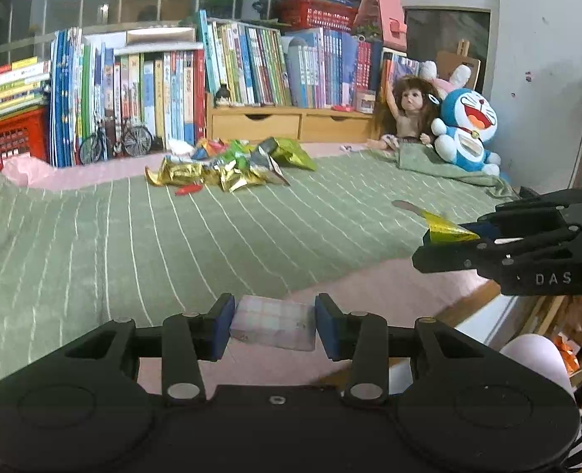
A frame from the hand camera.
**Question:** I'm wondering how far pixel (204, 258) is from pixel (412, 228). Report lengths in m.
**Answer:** Approx. 0.273 m

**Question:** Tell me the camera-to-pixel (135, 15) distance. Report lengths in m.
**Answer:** Approx. 0.651 m

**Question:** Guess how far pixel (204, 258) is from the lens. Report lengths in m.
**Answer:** Approx. 0.305 m

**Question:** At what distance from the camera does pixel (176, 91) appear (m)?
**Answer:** Approx. 0.616 m

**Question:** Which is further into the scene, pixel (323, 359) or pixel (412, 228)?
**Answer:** Pixel (412, 228)

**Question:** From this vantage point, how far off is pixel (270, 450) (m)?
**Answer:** Approx. 0.044 m

